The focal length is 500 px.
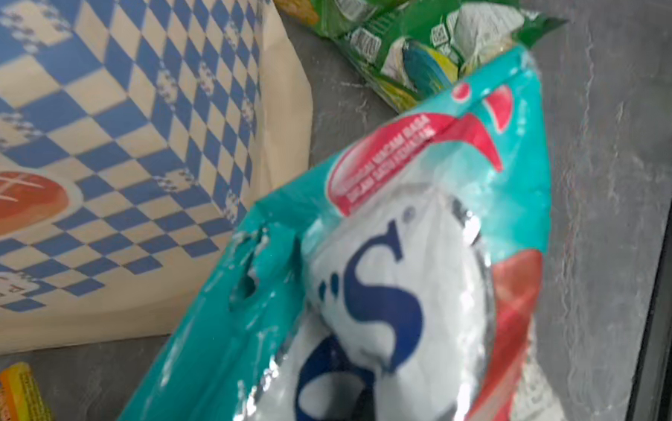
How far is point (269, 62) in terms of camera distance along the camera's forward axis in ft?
0.976

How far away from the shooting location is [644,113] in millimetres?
327

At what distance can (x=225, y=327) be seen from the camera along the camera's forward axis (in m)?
0.095

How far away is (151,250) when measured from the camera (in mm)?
230

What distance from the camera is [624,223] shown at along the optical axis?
0.302m

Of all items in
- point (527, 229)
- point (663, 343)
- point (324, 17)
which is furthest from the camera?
point (324, 17)

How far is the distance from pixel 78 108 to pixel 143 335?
0.695 ft

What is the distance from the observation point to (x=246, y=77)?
0.800ft

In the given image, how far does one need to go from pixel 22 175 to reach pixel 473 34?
0.255m

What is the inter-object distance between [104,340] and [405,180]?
0.304 metres

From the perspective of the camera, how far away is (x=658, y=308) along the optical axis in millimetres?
280

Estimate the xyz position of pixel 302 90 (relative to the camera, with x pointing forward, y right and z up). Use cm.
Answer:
(33.3, -2.0, 7.5)

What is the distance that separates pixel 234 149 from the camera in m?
0.224

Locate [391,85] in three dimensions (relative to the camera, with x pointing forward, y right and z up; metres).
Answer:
(0.333, 0.039, 0.080)

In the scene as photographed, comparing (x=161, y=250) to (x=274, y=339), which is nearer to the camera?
(x=274, y=339)

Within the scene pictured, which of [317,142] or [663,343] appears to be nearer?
[663,343]

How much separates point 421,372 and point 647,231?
0.971 feet

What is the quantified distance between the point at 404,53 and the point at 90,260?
20.2cm

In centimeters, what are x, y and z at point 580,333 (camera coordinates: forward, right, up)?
(28.5, 14.4, -6.7)

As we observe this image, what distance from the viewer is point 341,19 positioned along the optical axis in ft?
1.153

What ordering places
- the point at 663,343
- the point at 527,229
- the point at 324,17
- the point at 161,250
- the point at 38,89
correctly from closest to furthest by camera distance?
the point at 527,229 → the point at 38,89 → the point at 161,250 → the point at 663,343 → the point at 324,17

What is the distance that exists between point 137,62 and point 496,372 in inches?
5.23

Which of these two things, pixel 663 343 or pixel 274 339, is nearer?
pixel 274 339
